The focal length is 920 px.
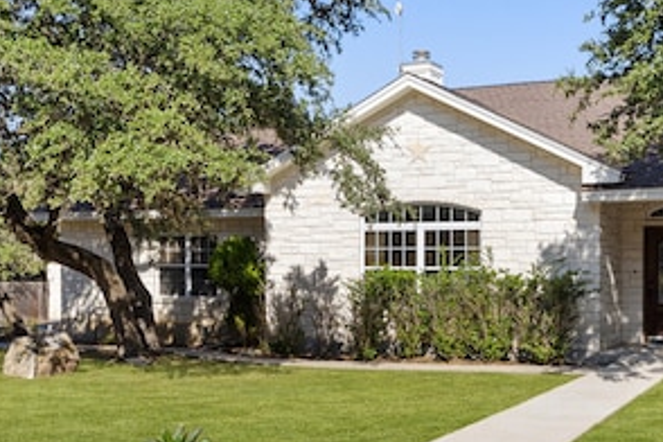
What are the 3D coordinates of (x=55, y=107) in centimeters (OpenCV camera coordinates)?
(-366, -151, 1279)

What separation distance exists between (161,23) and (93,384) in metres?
5.45

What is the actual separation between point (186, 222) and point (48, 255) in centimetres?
261

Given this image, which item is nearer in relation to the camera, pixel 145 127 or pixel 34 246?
pixel 145 127

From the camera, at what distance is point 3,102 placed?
47.0ft

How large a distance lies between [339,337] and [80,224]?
7.64 meters

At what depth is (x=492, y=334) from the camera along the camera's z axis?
16.0 m

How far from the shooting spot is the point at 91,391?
43.9 feet

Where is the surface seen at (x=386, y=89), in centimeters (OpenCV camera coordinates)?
(107, -250, 1760)

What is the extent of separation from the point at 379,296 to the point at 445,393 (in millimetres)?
4726

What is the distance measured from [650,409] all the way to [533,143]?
261 inches

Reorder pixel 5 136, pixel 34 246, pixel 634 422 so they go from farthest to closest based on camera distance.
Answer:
1. pixel 34 246
2. pixel 5 136
3. pixel 634 422

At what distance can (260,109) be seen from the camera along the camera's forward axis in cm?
1447

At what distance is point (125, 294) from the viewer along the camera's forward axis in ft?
60.3

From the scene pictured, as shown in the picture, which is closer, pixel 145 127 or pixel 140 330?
pixel 145 127

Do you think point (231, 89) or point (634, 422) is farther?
point (231, 89)

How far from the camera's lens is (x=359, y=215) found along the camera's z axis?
59.3ft

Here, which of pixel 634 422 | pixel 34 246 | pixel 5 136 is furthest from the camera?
pixel 34 246

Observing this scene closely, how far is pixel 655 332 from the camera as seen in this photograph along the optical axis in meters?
17.9

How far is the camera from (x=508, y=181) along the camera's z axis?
55.2 ft

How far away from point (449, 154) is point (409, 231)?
171cm

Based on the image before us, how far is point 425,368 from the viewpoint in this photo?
15718mm

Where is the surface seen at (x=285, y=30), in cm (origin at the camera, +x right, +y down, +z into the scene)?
(-65, -277, 1370)
